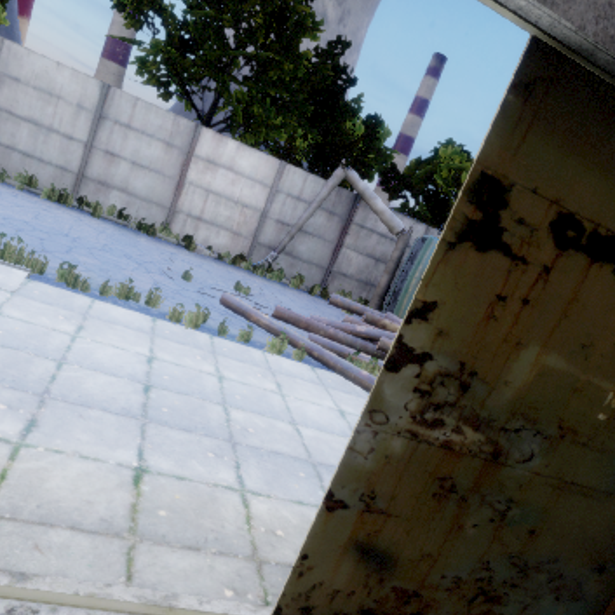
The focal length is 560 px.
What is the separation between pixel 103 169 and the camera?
18.2 meters

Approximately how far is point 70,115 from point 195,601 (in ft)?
56.1

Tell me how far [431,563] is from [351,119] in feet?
76.0

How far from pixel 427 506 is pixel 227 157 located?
16.9 metres

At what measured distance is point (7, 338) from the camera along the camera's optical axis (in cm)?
665

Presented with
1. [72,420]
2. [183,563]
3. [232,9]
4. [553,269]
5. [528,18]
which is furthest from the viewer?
[232,9]

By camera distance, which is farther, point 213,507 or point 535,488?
point 213,507

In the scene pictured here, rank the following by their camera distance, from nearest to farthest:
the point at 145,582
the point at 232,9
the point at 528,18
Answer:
the point at 528,18 < the point at 145,582 < the point at 232,9

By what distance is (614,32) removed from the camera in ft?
9.34

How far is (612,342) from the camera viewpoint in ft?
11.9

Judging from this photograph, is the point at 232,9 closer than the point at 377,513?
No

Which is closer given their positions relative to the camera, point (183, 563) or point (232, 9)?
point (183, 563)

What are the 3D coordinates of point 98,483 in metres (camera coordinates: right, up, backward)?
(-1.73, -1.48, -4.59)

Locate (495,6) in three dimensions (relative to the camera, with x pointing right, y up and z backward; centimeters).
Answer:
(94, 147, -287)

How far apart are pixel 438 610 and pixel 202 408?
150 inches

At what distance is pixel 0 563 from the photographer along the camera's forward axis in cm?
342

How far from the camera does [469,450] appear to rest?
11.8ft

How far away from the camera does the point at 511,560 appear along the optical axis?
155 inches

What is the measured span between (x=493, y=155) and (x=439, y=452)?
1.83 metres

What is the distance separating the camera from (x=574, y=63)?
3071 millimetres

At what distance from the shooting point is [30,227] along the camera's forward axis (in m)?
12.7

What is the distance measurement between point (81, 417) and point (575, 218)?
4.72 m

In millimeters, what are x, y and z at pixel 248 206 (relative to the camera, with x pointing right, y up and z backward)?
(-1982, 3344, -19452)
